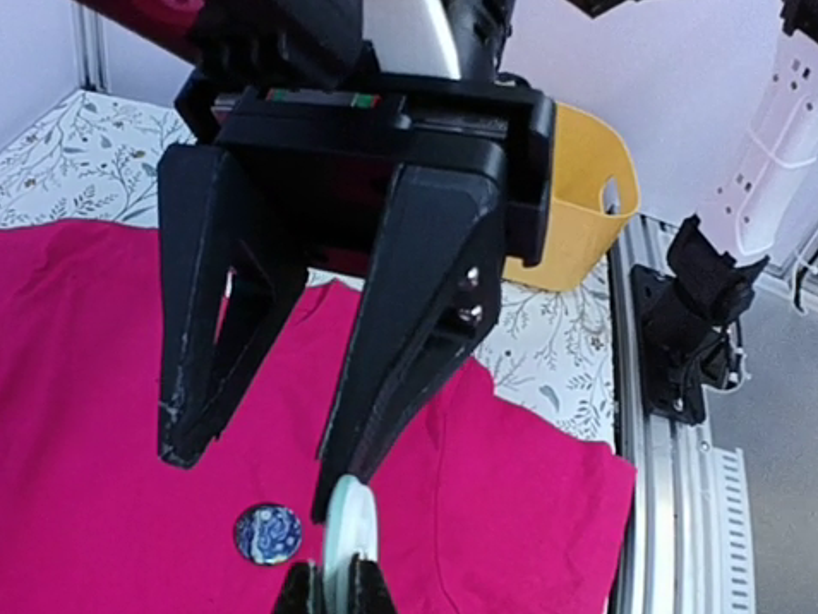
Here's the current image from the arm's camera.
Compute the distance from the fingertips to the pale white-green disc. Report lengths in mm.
9 millimeters.
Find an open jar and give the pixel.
I'd need a view that shows the open jar, and this one doesn't.
